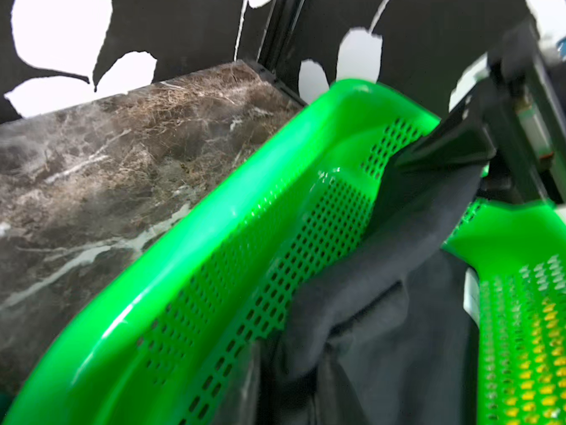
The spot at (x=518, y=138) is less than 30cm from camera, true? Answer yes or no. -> Yes.
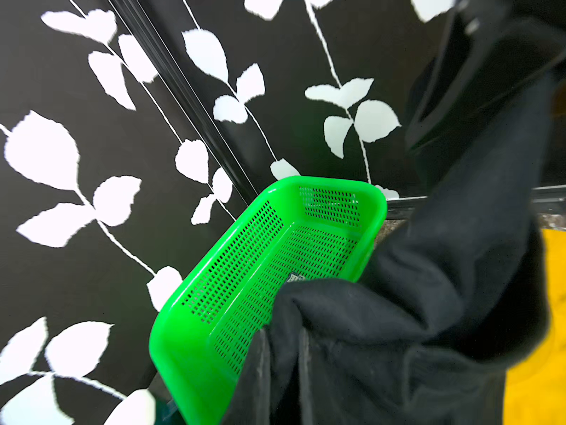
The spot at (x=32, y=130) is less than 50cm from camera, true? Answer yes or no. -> Yes.
